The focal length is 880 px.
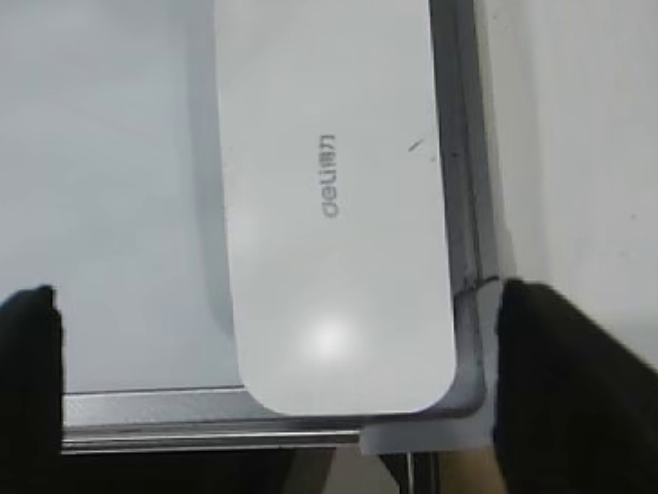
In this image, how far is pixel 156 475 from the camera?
0.979 ft

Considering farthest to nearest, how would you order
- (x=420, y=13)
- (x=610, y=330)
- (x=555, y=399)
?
1. (x=610, y=330)
2. (x=420, y=13)
3. (x=555, y=399)

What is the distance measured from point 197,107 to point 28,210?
69 mm

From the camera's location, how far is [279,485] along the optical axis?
0.298m

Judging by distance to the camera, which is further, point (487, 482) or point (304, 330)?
point (487, 482)

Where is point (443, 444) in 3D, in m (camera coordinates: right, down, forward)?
(0.034, 0.058, 0.274)

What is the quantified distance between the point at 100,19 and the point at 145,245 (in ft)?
0.255

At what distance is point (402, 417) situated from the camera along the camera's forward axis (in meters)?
0.276

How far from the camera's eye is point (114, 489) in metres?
0.301

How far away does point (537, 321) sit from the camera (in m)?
0.107

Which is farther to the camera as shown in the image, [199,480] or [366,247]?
[199,480]

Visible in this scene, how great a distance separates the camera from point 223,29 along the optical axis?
0.835ft

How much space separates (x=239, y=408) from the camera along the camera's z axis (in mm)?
286

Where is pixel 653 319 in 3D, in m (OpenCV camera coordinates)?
(0.099, 0.022, 0.283)

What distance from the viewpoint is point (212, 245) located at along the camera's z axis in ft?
0.955

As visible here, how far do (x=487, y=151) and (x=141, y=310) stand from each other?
12.4cm

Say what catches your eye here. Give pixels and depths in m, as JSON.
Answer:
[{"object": "eraser", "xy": [333, 207], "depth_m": 0.248}]

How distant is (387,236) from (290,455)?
8.9 cm
